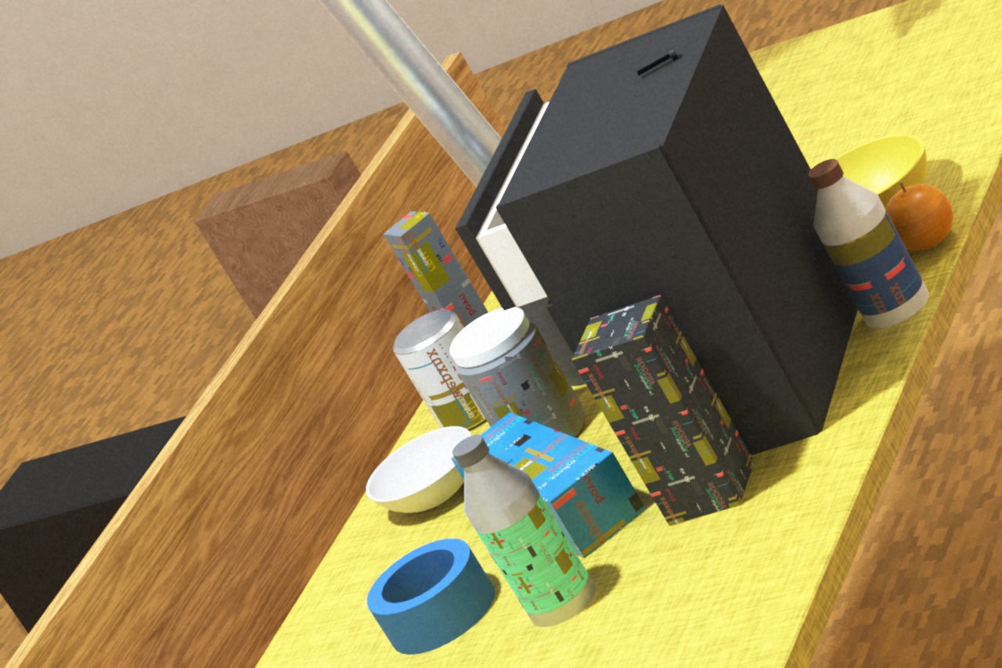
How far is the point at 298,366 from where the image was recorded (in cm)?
339.3

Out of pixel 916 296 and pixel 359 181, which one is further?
pixel 359 181

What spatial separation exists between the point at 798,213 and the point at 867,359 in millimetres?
154

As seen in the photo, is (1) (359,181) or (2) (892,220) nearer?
(2) (892,220)

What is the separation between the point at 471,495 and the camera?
105.31 inches

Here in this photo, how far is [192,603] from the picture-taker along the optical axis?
3.15m

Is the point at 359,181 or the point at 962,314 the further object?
the point at 962,314

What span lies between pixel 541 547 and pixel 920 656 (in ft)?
4.28

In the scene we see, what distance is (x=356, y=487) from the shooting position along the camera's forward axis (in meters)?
3.43

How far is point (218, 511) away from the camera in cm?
321.9

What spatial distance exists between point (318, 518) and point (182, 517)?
22.9 centimetres

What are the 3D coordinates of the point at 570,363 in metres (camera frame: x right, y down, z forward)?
(0.069, 0.029, 3.092)

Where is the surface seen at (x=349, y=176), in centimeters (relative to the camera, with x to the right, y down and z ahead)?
(-28.4, -29.6, 579.2)

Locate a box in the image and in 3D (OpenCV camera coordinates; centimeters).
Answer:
(664, 411), at (14.3, 6.7, 269.6)

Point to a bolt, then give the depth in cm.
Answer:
[654, 64], 281.2 cm

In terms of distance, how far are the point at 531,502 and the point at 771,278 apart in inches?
12.13

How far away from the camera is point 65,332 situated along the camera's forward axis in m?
6.59

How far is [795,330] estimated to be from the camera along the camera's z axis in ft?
9.14

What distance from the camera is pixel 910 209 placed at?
115.80 inches
